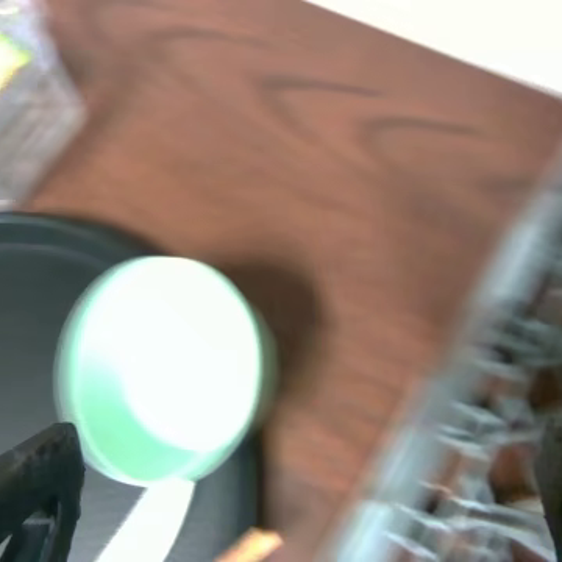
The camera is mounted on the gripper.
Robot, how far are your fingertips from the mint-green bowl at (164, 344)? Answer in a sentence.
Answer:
The Euclidean distance from the gripper fingertips to the mint-green bowl at (164, 344) is 22cm.
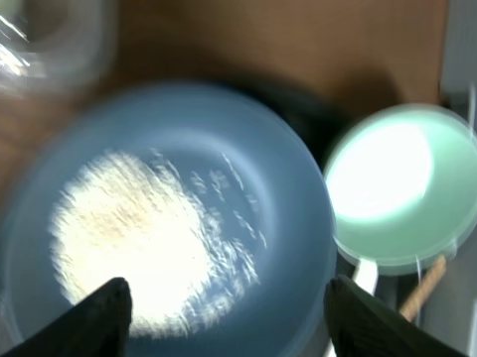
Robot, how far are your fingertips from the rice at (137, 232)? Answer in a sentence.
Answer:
The Euclidean distance from the gripper fingertips to the rice at (137, 232) is 14cm.
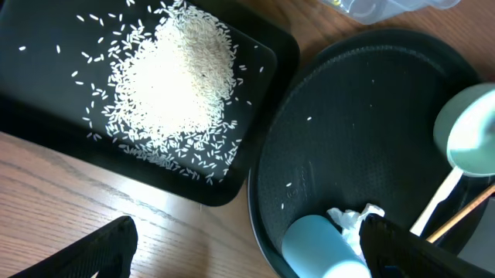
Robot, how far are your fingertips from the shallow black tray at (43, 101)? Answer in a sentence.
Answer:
The Euclidean distance from the gripper fingertips to the shallow black tray at (43, 101) is 25cm.
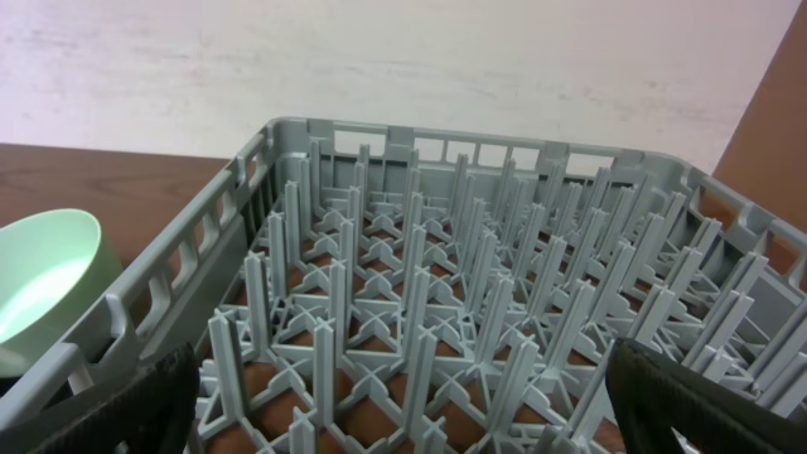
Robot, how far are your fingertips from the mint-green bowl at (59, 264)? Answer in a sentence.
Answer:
The Euclidean distance from the gripper fingertips to the mint-green bowl at (59, 264) is 34cm.
